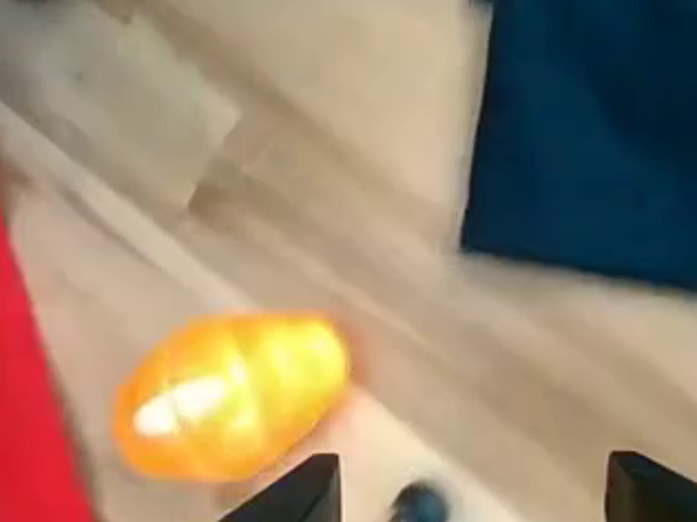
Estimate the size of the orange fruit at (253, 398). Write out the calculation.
Physical span ≈ 6.0 cm
Endpoints: (118, 398), (344, 398)
Span in the image = 344 - 118 = 226 px
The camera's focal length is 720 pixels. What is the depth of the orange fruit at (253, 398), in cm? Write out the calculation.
Distance = focal length × physical span / span in the image = 720 × 6.0 / 226 = 19.1 cm
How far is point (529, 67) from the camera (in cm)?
17.9
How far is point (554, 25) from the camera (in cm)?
17.6
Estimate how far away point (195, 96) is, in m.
0.214
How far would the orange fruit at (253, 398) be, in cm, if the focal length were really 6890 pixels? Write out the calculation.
Distance = focal length × physical span / span in the image = 6890 × 6.0 / 226 = 182.9 cm
